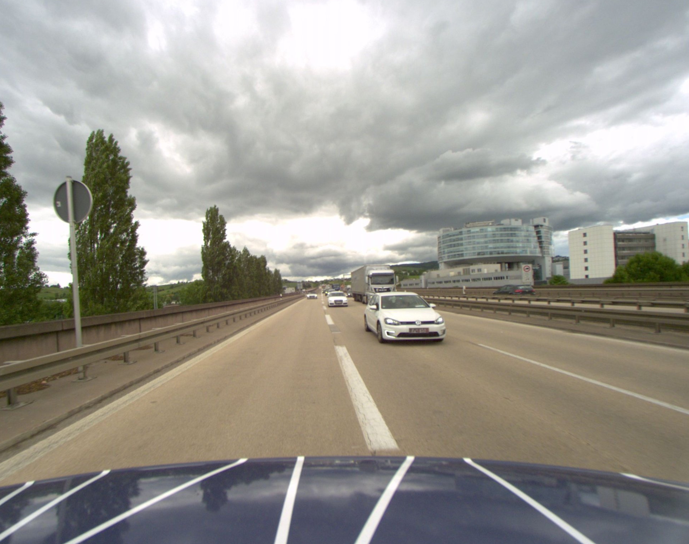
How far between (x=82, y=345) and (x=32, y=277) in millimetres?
14219

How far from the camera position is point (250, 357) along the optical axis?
8.12m

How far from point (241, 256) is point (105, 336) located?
5899cm

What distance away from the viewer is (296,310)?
26940 mm

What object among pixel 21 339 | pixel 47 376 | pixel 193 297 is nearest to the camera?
pixel 47 376

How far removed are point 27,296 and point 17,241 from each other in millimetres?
3135

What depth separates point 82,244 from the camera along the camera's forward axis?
75.2 ft

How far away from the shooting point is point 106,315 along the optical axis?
2136cm

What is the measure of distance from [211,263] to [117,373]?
4889 centimetres

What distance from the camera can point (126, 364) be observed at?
6388 millimetres

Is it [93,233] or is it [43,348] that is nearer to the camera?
[43,348]

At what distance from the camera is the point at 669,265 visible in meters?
36.9

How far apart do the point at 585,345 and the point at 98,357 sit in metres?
11.9

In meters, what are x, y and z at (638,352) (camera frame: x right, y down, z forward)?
(7.12, 2.01, 8.87)

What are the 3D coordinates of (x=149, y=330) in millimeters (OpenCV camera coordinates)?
(-5938, 1768, 9067)

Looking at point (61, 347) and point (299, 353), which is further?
point (299, 353)

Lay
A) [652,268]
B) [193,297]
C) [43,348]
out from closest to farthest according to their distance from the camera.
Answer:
[43,348], [652,268], [193,297]

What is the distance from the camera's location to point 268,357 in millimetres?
8010

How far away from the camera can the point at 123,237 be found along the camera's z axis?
76.3 feet

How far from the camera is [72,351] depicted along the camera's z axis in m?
5.98

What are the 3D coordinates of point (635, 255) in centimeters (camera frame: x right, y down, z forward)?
(3099, -156, 3990)

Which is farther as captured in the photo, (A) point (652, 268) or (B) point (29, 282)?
(A) point (652, 268)

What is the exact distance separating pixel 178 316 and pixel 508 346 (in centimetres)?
1086
